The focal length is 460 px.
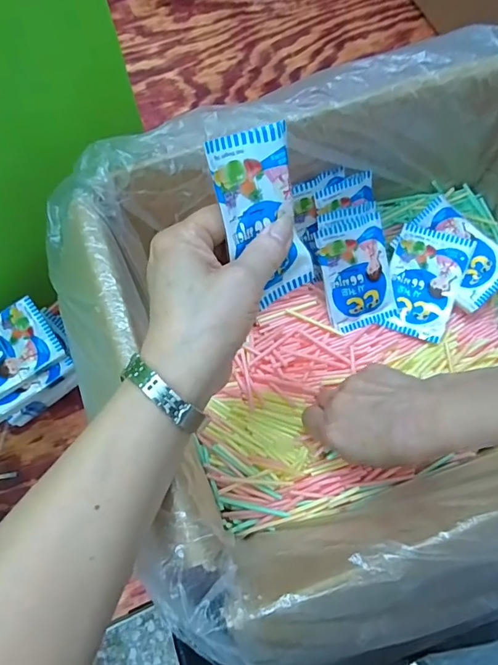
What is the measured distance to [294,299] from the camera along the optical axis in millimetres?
463

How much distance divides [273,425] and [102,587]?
8.94 inches

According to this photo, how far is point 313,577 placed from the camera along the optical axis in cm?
23.6

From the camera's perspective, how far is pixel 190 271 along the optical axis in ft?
0.790

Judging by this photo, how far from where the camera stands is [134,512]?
216mm

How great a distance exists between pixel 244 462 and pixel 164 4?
0.781 meters

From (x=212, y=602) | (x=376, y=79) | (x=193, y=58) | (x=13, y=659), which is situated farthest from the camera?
(x=193, y=58)

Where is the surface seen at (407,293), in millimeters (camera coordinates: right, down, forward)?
(159, -38, 461)

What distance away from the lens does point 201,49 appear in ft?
2.438

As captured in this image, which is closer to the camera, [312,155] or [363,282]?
[312,155]

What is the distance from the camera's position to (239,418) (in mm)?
420

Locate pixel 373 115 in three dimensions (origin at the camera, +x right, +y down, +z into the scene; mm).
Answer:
(96, -167, 355)

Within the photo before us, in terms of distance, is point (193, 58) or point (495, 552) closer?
point (495, 552)

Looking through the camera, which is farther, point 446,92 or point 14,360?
point 14,360

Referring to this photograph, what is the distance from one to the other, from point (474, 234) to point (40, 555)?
18.15 inches

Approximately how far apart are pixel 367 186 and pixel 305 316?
13.6 centimetres

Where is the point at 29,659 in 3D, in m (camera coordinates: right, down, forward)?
(-0.086, 0.128, 0.181)

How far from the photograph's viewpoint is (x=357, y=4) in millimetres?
788

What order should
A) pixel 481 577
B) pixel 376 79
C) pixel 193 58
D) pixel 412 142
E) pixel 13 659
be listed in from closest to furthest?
pixel 13 659
pixel 481 577
pixel 376 79
pixel 412 142
pixel 193 58

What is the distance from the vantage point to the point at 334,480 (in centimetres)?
39.4

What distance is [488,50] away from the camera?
0.356 metres

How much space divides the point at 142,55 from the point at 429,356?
0.649 metres
